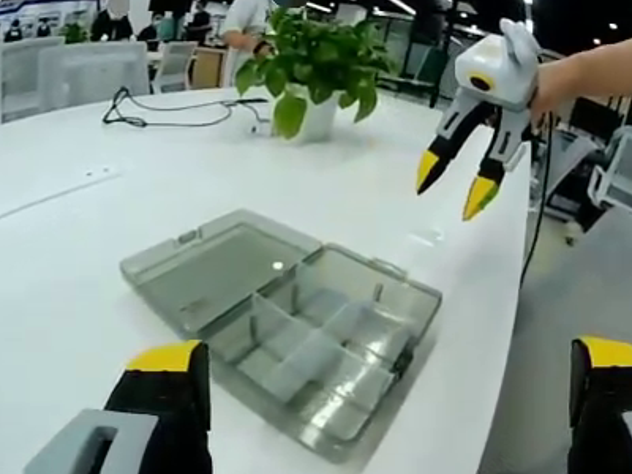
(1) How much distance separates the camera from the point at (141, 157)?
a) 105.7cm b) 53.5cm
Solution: b
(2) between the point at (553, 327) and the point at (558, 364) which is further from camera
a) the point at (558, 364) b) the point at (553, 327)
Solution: b
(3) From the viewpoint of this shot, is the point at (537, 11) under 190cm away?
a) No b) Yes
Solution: a
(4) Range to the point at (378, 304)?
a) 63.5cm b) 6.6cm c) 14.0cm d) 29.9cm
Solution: d
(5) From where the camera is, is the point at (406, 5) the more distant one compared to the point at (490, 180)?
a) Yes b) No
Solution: a
